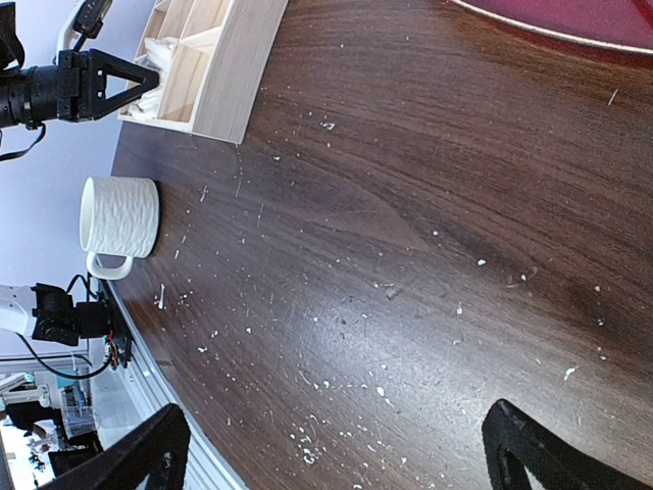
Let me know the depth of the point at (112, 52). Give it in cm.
47.6 centimetres
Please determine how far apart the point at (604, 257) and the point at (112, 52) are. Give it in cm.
71.7 centimetres
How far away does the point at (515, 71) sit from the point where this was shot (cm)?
13.9 centimetres
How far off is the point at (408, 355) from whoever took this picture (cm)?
17.3 centimetres
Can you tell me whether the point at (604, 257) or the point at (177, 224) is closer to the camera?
the point at (604, 257)
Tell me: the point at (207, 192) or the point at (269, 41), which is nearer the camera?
the point at (269, 41)
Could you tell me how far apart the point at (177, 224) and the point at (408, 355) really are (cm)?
28.1 centimetres
